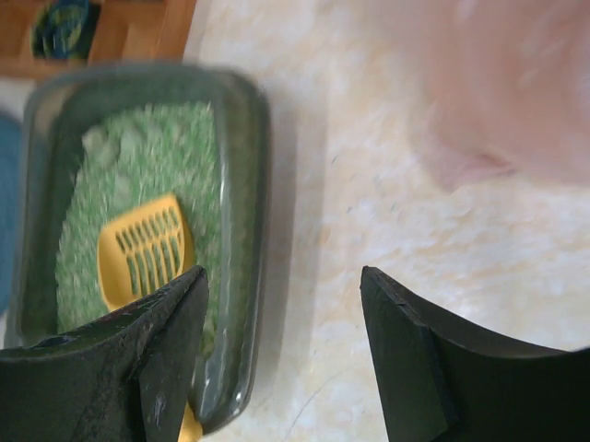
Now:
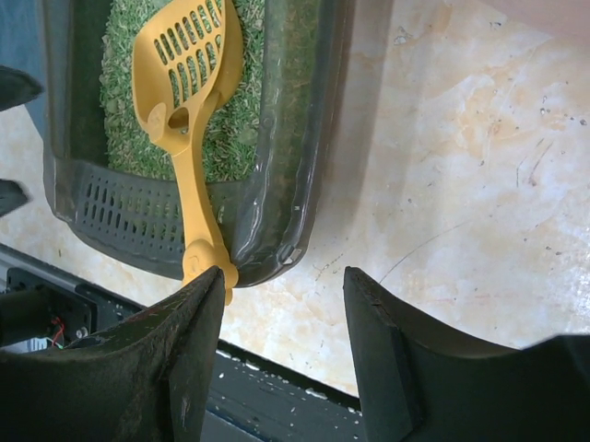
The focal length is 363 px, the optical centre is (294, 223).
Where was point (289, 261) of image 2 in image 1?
[238, 410]
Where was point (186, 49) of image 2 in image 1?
[143, 242]
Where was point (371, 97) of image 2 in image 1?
[283, 280]
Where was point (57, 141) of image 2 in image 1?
[20, 320]
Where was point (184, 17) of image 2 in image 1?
[144, 219]
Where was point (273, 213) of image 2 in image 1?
[227, 381]
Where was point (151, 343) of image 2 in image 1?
on the gripper
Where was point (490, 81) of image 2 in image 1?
[356, 275]
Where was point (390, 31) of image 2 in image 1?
[293, 238]
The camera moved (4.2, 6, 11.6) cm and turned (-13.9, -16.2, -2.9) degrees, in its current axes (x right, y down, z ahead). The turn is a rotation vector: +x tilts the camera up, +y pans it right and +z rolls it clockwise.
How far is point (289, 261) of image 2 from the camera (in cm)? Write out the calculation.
Same point in image 1: (238, 410)
Lens distortion: small
Corrected for the turn = (238, 410) rotated by (13.9, 16.2, 2.9) degrees = (336, 308)
Disparity in x = 336 - 289 = 47 px
Pixels from centre = 336 - 294 = 42 px
Depth = (focal length * move right - pixels from centre * move ahead) / disparity = (363 * 4.2 - 42 * 11.6) / 47 = (1524.6 - 487.2) / 47 = 1037.4 / 47 = 22.1 cm
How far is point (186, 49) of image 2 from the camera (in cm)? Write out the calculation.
Same point in image 1: (143, 242)
Lens distortion: small
Corrected for the turn = (143, 242) rotated by (13.9, 16.2, 2.9) degrees = (254, 150)
Disparity in y = 150 - 49 = 101 px
Pixels from centre = 150 - 223 = -73 px
Depth = (focal length * move down - pixels from centre * move ahead) / disparity = (363 * 6 - (-73) * 11.6) / 101 = (2178 - (-846.8)) / 101 = 3024.8 / 101 = 29.9 cm
